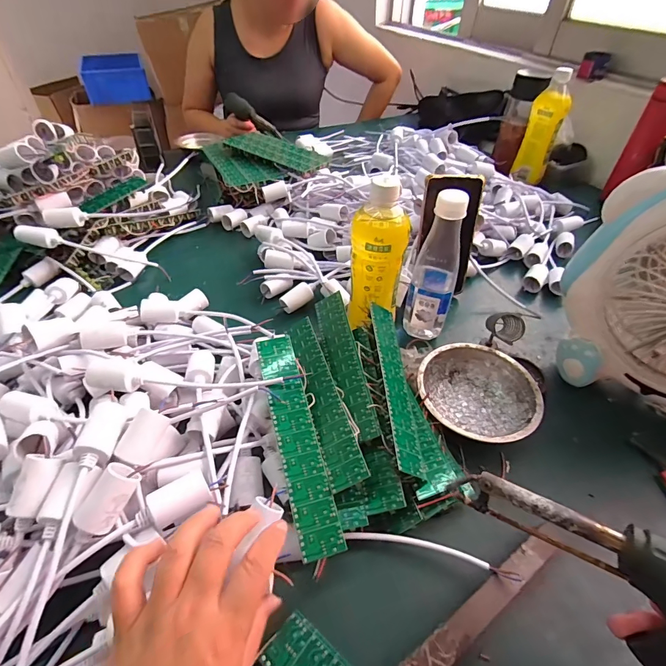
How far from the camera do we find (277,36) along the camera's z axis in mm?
1019

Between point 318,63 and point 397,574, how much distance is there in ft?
4.126

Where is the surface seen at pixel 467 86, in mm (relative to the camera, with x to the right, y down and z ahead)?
(416, -761, 1182)

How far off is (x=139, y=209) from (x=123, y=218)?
3.3 cm

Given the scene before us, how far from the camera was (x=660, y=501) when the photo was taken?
372 mm

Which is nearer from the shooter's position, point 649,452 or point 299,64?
point 649,452

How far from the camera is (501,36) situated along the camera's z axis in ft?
3.507

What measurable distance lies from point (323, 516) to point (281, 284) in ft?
1.129

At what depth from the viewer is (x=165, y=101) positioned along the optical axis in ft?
7.566

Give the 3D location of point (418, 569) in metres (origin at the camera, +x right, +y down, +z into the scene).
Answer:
(0.074, 0.204, 0.331)

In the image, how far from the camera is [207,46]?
1.046 meters

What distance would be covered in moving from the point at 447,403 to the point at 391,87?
3.741ft

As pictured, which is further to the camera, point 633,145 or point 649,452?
point 633,145

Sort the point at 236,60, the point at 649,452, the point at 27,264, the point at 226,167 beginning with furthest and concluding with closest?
the point at 236,60, the point at 226,167, the point at 27,264, the point at 649,452

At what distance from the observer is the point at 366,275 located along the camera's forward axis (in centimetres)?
44.4

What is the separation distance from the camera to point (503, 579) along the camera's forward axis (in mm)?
302

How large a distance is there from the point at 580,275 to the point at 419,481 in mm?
291

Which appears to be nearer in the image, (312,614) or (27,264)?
(312,614)

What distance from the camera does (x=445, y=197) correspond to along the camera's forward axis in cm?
40.7

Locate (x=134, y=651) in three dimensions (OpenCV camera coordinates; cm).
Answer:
(-10.9, 17.4, 20.9)

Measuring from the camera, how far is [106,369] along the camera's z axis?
0.365 metres

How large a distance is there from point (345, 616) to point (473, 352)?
30.0 cm

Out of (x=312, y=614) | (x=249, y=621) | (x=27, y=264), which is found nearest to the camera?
(x=249, y=621)
